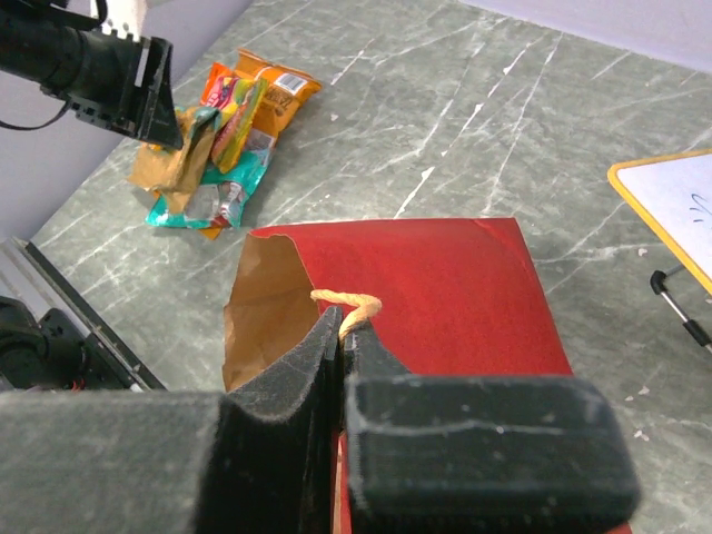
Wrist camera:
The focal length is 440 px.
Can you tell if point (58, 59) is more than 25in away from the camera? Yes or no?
no
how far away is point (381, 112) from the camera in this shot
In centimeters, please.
about 62.7cm
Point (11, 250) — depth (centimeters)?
about 70.6cm
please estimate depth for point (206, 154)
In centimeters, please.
about 56.9cm
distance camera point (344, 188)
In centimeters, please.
about 59.3cm
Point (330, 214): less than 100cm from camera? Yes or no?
yes
